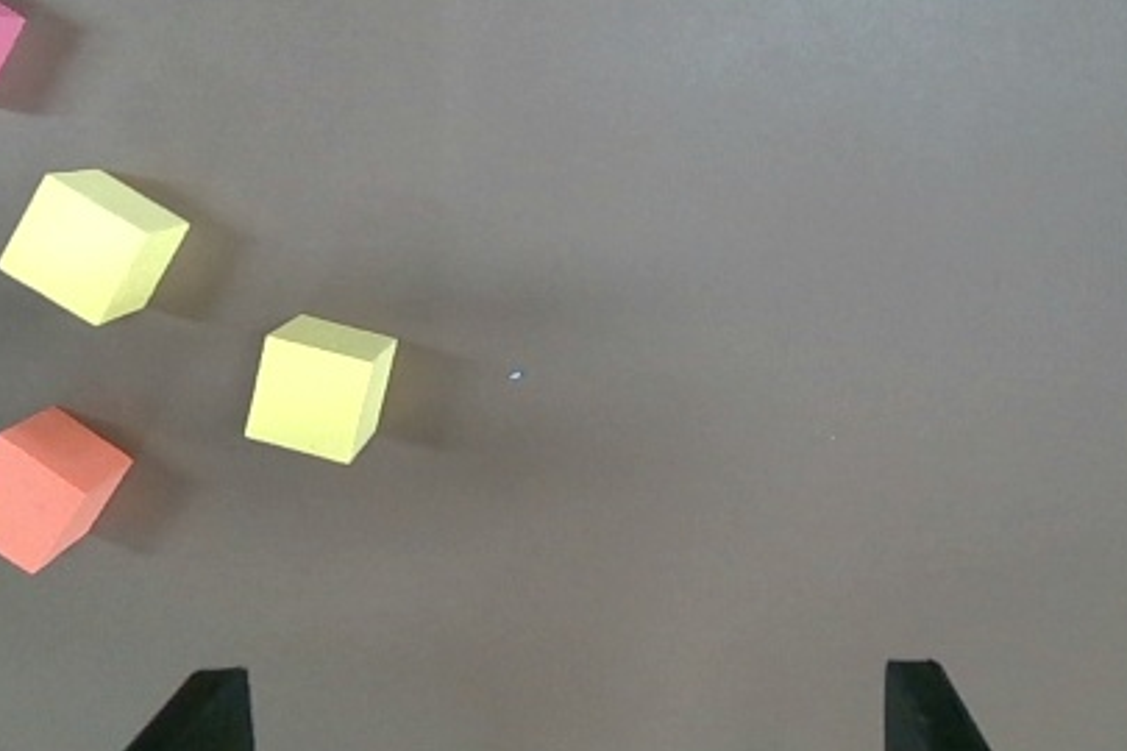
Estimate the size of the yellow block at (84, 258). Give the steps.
Actual span ≈ 7.3 cm
Endpoints: (60, 303), (125, 187)
Apparent span = √((125 - 60)² + (303 - 187)²) = 133 px
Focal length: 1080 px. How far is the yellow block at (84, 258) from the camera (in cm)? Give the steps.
Distance from the camera = focal length · actual span / apparent span = 1080 · 7.3 / 133 = 59.3 cm
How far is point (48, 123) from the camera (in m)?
0.630
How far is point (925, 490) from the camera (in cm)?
66.0
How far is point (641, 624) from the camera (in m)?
0.676
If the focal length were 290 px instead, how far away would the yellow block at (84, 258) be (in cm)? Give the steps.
Distance from the camera = focal length · actual span / apparent span = 290 · 7.3 / 133 = 15.9 cm
